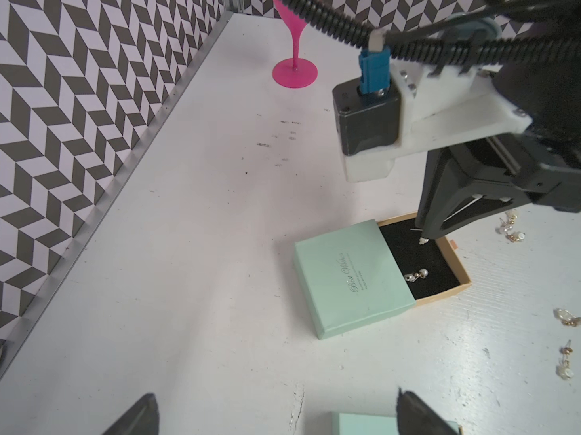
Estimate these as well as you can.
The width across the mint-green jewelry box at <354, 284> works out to 9.6 cm.
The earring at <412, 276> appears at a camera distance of 27.2 cm.
